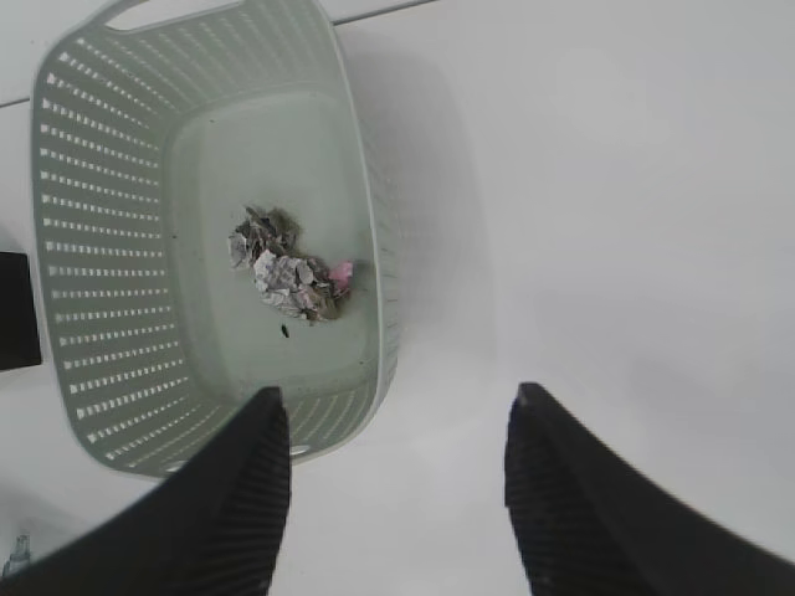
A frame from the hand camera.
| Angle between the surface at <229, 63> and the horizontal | 80° |
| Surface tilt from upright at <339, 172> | 89° |
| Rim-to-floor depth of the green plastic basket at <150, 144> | 8.8cm |
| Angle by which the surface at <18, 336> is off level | 89° |
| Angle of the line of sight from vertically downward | 11° |
